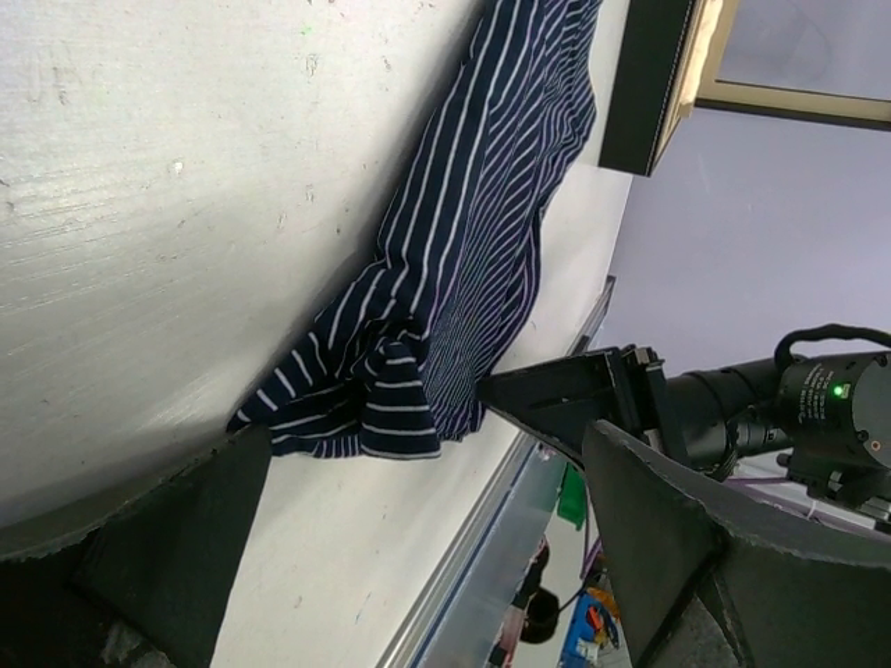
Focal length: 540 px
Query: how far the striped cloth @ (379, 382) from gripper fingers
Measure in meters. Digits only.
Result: 0.023
